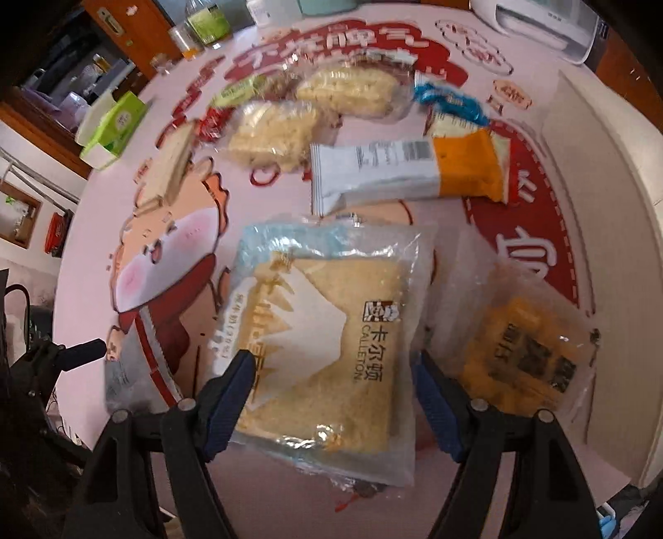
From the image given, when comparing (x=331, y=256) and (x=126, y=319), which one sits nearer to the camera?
(x=331, y=256)

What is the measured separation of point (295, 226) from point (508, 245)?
14.1cm

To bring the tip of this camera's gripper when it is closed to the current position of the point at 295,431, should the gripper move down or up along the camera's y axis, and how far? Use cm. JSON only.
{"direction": "down", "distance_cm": 3.5}

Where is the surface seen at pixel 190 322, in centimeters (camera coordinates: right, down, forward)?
(-11.0, 2.9, 17.3)

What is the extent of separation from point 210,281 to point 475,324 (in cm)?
17.8

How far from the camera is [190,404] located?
73 millimetres

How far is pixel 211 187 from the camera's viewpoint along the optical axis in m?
0.200

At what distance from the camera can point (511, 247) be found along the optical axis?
13.9 cm

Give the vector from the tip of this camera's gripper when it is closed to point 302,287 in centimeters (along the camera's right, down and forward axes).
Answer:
(-1.6, -3.5, 0.1)

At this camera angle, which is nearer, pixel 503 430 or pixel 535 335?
pixel 503 430

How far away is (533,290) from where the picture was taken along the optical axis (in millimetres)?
100

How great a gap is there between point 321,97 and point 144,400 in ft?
0.884

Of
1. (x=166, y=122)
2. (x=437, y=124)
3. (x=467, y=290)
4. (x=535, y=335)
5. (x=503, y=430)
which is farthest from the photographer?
(x=166, y=122)

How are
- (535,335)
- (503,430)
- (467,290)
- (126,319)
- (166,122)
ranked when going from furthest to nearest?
(166,122) > (126,319) > (467,290) > (535,335) > (503,430)

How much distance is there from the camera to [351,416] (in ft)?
0.337

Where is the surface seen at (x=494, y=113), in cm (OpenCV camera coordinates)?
(15.7, -16.6, 16.4)

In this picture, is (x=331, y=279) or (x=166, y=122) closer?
(x=331, y=279)

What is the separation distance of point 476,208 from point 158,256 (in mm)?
268

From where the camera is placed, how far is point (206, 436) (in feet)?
0.209

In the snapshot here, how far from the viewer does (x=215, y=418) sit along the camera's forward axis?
0.072 m

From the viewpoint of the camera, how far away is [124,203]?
0.774ft

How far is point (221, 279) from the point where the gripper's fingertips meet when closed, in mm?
104

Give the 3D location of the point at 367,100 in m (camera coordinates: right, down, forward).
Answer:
(0.028, -0.149, 0.163)

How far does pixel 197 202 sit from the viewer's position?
0.199 m

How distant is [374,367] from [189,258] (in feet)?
0.557

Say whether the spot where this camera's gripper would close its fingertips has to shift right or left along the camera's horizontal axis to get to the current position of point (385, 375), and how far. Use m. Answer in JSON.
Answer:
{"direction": "right", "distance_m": 0.023}

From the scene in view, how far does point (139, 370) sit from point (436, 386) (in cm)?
17.6
